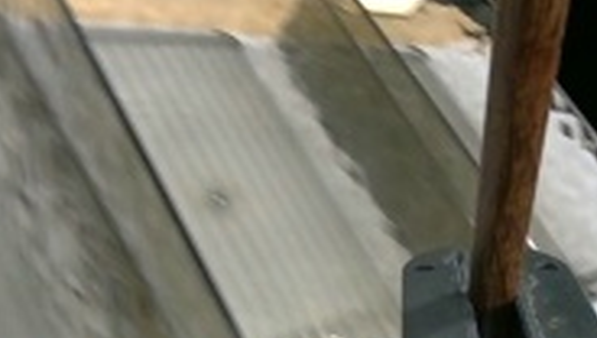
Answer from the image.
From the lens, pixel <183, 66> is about 0.441 metres away.
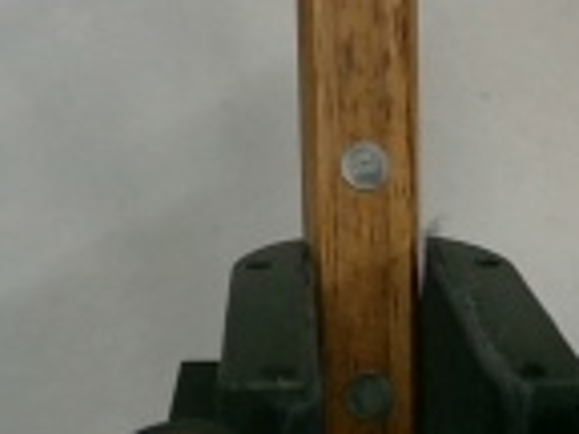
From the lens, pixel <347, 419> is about 0.088 metres away.
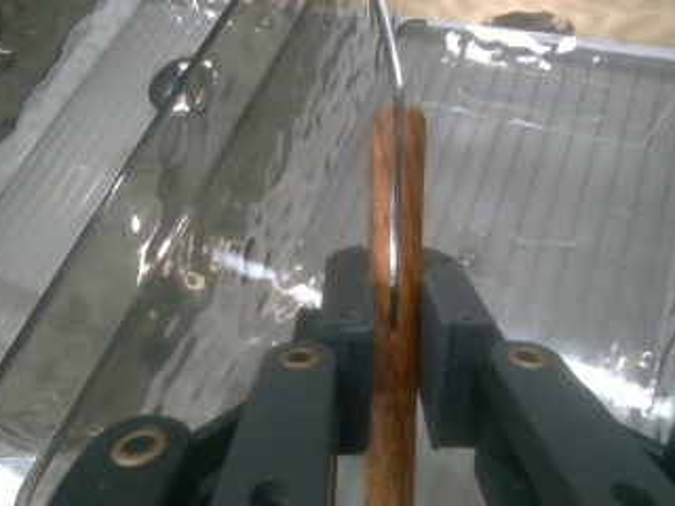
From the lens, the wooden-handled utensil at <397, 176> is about 0.090 metres away.
